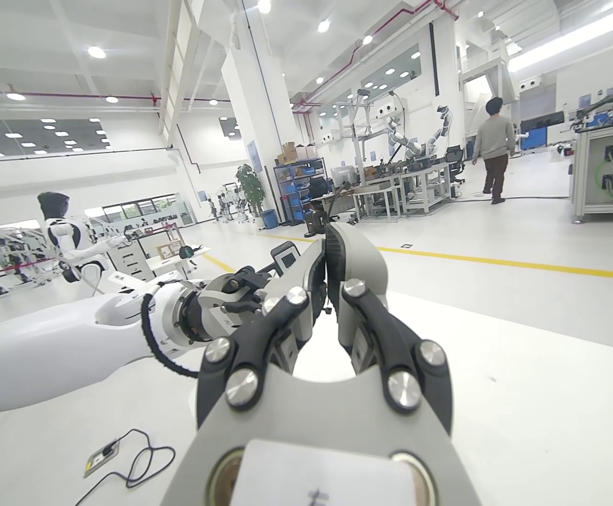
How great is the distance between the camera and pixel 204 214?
7.153 m

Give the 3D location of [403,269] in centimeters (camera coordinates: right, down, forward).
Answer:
(83.6, 35.0, 227.0)

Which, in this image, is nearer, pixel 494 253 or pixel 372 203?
pixel 494 253

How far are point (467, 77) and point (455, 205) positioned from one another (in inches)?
154.44

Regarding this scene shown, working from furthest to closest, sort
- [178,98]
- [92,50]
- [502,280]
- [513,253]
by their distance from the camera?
1. [178,98]
2. [92,50]
3. [513,253]
4. [502,280]

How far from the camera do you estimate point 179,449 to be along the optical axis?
3.358ft

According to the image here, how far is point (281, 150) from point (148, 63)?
3.918 metres

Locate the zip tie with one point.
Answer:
(329, 214)

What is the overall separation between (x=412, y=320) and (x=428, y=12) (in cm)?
690.0

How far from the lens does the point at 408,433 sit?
55 mm

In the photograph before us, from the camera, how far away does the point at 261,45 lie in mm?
4424

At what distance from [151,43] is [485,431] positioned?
7.501 meters

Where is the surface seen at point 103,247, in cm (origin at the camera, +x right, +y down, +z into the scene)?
(-213.3, 10.4, 205.5)

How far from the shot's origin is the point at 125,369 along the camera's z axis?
5.607 feet

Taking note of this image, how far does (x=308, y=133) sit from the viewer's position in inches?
277.72

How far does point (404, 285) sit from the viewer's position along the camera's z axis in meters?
2.002

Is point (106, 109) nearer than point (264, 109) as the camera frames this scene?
No

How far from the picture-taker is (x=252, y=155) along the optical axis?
5015mm
